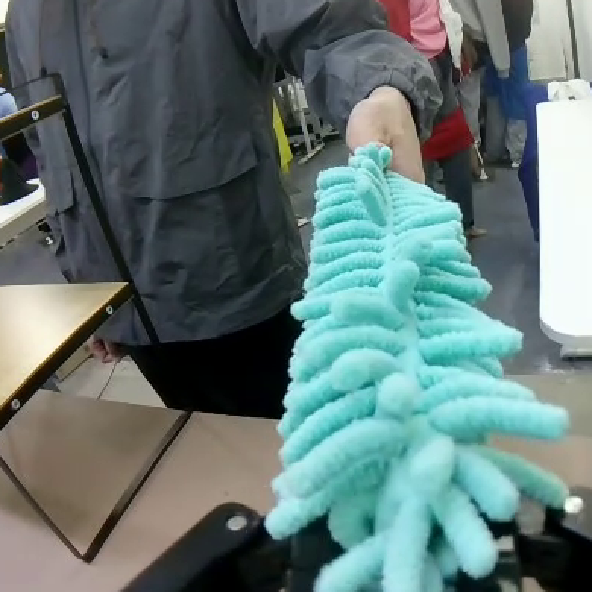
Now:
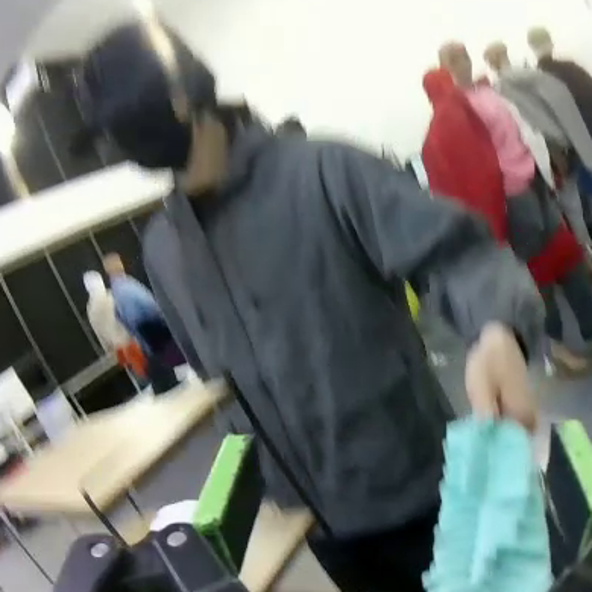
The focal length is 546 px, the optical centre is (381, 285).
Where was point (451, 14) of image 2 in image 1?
out of view
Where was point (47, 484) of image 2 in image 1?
out of view
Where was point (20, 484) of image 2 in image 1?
out of view
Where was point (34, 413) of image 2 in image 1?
out of view
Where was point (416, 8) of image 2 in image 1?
out of view
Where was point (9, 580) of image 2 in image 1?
out of view
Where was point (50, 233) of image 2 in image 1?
out of view
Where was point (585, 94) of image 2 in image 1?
out of view
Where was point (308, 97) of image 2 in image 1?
out of view
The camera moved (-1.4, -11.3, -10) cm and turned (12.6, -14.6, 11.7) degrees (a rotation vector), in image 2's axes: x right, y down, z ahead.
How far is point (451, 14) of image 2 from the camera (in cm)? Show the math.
Same point in image 1: out of view, so can't triangulate
Estimated depth ≈ 460.0 cm
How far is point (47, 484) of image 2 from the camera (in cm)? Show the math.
Same point in image 1: out of view, so can't triangulate
Estimated depth ≈ 50.9 cm
